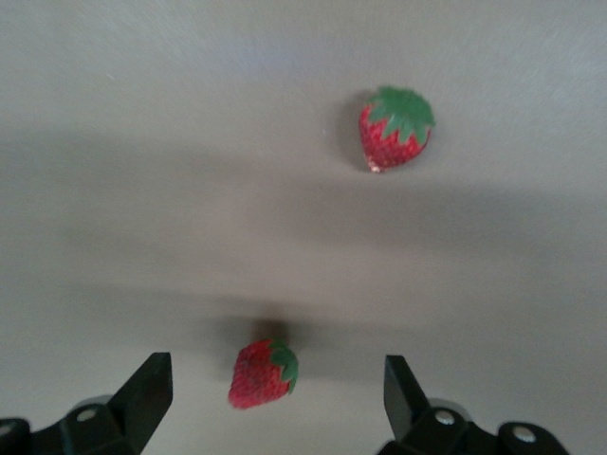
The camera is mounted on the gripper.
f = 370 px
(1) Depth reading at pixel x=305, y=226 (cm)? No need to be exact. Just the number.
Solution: 18
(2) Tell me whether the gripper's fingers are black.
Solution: Yes, they're black.
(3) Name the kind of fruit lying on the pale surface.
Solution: Strawberry.
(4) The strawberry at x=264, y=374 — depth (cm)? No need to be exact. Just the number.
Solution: 19
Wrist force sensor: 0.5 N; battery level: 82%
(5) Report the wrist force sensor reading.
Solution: 0.5 N
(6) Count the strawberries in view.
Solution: There are two strawberries.
